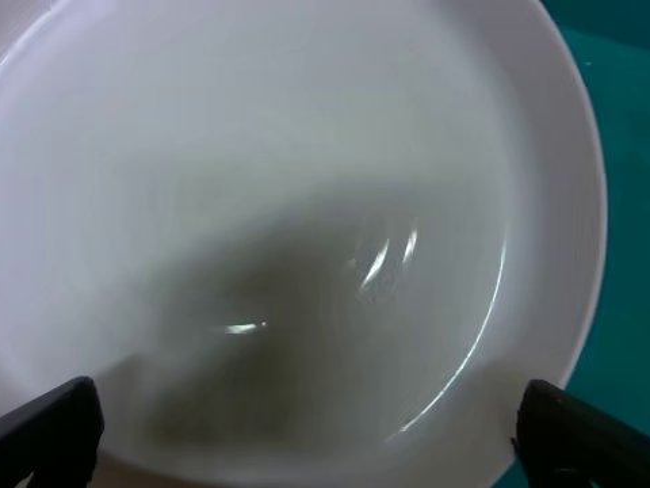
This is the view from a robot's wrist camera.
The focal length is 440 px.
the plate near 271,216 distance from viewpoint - 5.0 inches
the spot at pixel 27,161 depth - 4.9 inches
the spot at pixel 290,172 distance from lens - 5.1 inches
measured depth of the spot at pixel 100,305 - 4.7 inches
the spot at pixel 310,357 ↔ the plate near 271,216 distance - 1.6 inches
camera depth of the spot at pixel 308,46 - 5.3 inches
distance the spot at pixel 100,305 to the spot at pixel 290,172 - 2.6 inches
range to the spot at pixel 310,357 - 4.7 inches
